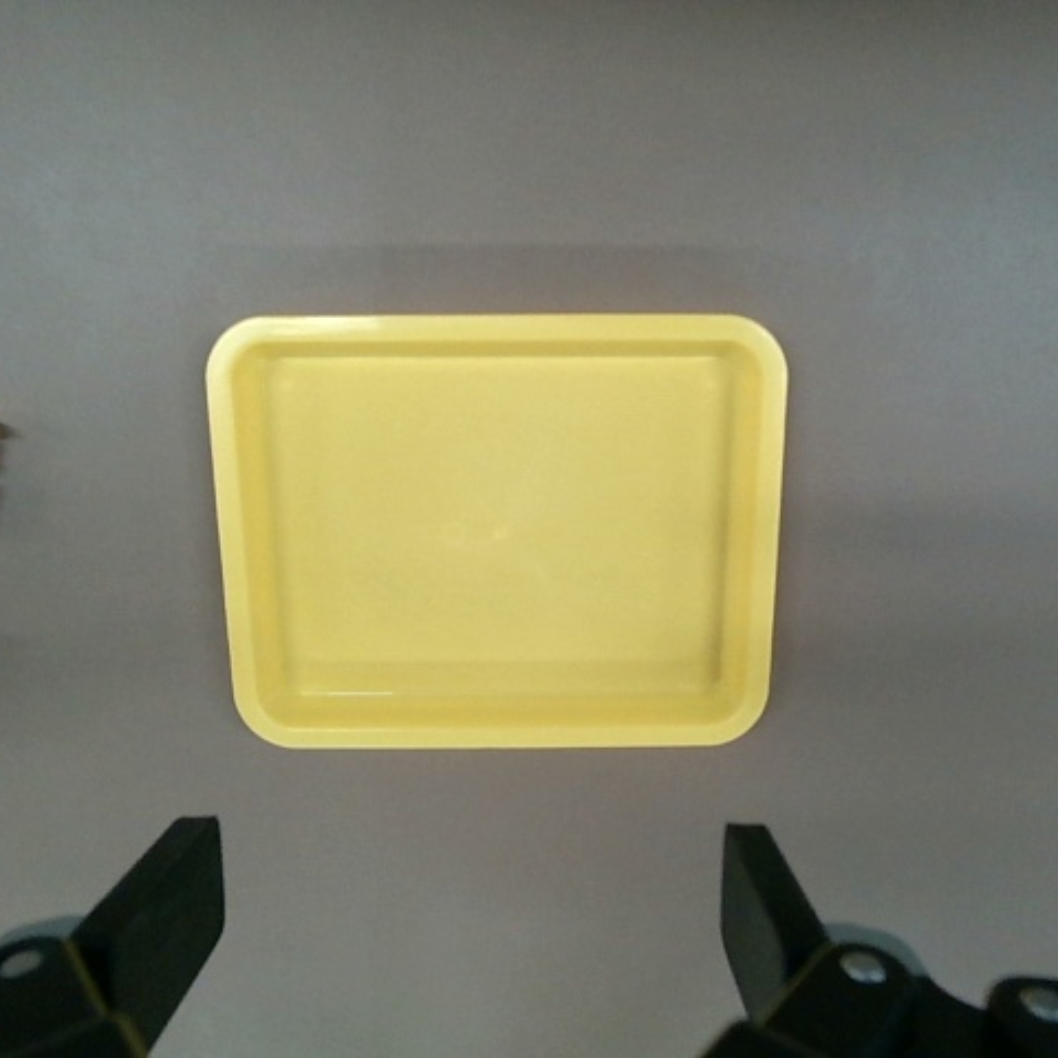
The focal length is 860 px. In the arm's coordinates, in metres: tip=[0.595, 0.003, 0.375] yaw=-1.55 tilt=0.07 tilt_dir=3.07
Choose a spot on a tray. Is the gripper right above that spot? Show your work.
Tray: at (501, 523)
Going straight down, the gripper lands at: (519, 515)
Error right in the image ≈ -0.011 m
Error up in the image ≈ -0.005 m
Image right, in the arm's axes = (cos(yaw), sin(yaw)) = (cos(-1.55), sin(-1.55)) = (0.021, -1.000)
Image up, in the arm's axes = (-sin(yaw), cos(yaw)) = (1.000, 0.021)
Move = error right × image right + error up × image up = -0.011 × (0.021, -1.000) + (-0.005) × (1.000, 0.021) = (-0.005, 0.011) m
Goal = tip + move = (0.595, 0.003) + (-0.005, 0.011) = (0.590, 0.014) m
Length of the move = √((-0.005)² + 0.011²) = 0.012 m
Lined up (within 0.02 m)? 0.012 < 0.02, so yes
